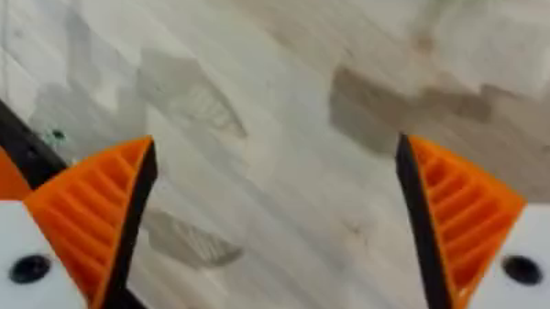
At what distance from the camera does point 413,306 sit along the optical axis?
0.33 m

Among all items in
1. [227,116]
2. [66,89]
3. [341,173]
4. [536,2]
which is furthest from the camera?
[66,89]

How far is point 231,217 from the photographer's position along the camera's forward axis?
1.266 ft

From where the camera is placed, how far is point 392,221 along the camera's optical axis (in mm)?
314

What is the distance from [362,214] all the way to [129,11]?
22.7 centimetres

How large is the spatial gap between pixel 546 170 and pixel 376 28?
4.60 inches

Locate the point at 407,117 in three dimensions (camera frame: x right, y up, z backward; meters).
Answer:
(0.076, 0.021, -0.289)

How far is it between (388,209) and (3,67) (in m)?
0.39

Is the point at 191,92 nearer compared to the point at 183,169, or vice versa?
the point at 191,92

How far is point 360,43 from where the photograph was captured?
11.38 inches

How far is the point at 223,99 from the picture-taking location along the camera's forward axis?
1.162 feet

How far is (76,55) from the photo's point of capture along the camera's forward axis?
42.1 cm

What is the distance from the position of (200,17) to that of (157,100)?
8.1cm

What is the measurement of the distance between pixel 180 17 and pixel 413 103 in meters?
0.17

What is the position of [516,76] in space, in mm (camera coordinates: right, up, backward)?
(121, 40, -253)

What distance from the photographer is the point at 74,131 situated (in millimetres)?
453

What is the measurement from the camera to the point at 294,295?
1.232 ft

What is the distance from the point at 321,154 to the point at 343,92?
0.147 ft

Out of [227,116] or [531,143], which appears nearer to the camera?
[531,143]

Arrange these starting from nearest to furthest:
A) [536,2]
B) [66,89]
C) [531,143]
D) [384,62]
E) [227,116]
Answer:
[536,2]
[531,143]
[384,62]
[227,116]
[66,89]

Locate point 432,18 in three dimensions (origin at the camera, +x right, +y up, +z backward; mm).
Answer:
(83, 72, -265)

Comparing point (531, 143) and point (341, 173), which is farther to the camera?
point (341, 173)

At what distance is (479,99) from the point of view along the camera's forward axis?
26.5 centimetres
